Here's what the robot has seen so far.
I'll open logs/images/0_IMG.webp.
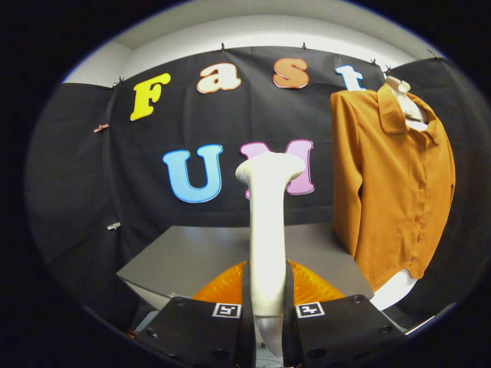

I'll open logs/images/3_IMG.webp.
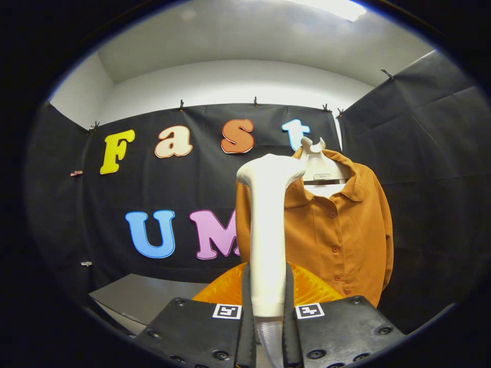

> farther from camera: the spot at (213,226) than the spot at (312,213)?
yes
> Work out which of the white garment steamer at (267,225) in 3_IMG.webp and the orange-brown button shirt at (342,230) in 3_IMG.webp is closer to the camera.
the white garment steamer
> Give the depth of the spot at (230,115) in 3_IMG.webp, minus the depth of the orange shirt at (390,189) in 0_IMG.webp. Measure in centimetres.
75.5cm
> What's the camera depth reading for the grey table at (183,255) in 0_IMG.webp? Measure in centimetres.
~36.3cm
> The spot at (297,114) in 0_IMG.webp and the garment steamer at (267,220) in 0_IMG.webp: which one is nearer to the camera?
the garment steamer at (267,220) in 0_IMG.webp
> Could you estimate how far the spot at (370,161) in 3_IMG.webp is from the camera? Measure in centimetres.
~84.1cm
